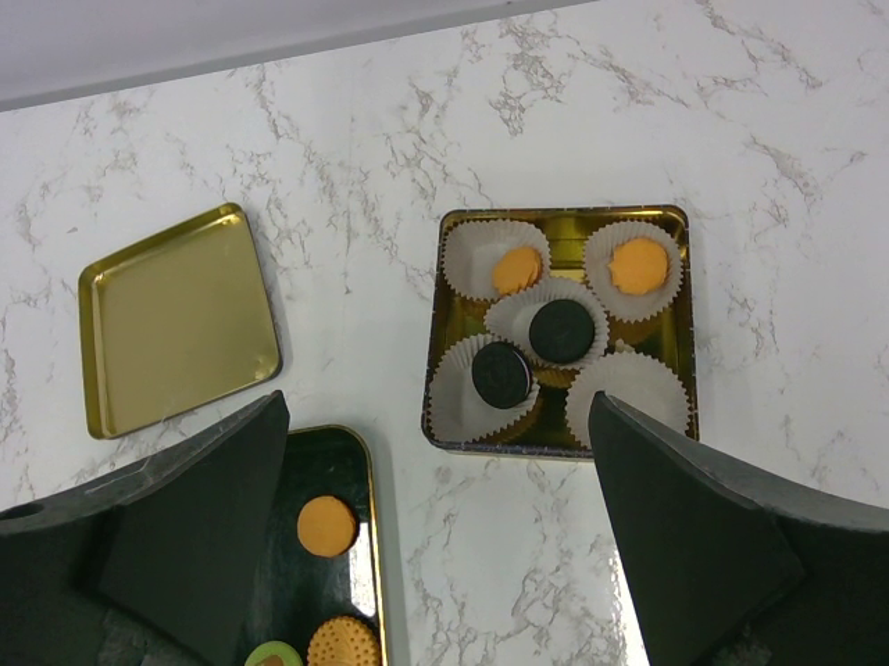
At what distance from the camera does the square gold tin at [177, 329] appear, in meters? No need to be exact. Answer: 0.48
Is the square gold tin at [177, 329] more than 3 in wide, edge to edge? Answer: yes
